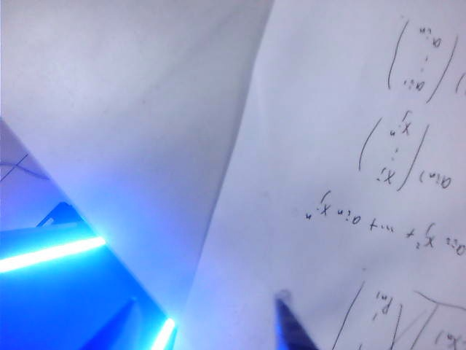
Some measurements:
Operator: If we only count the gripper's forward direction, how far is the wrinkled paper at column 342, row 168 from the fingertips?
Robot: 63 mm or so.
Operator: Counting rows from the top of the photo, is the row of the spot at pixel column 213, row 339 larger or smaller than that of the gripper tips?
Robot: The row number is larger for the spot at pixel column 213, row 339.
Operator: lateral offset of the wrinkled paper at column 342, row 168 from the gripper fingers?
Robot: Probably 53 mm to the right.
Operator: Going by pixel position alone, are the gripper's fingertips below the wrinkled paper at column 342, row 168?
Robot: Yes.
